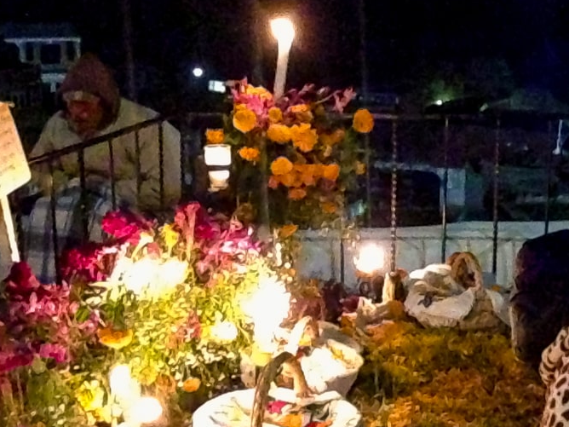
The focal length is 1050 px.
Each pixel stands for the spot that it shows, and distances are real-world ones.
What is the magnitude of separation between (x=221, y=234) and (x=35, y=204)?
4.26 ft

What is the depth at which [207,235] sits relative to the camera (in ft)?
12.6

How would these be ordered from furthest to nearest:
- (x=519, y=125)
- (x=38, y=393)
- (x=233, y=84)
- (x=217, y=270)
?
(x=519, y=125) → (x=233, y=84) → (x=217, y=270) → (x=38, y=393)

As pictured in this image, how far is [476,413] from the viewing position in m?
3.90

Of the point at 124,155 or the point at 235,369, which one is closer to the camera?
the point at 235,369

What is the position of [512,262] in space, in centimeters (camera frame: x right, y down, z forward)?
(117, 25, 533)

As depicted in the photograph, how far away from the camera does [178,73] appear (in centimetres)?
1277

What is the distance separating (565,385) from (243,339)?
6.84 ft

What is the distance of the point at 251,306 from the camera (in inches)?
144

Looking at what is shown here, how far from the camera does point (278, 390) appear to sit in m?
3.51

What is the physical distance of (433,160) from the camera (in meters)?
11.0

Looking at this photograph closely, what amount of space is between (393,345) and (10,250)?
5.89ft

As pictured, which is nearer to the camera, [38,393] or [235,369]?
[38,393]

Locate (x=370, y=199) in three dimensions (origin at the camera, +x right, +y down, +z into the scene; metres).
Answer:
(0.51, -0.08, 6.21)

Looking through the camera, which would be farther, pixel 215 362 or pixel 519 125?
pixel 519 125

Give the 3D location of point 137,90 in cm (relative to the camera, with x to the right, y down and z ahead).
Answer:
(-165, -138, 1212)

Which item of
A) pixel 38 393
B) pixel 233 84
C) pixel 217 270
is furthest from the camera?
pixel 233 84

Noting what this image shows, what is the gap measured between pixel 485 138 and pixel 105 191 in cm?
645

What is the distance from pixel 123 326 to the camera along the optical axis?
3189mm

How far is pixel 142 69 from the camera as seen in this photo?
12.5m

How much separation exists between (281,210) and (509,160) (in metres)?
7.07

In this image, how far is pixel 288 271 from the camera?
175 inches

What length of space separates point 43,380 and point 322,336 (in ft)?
5.33
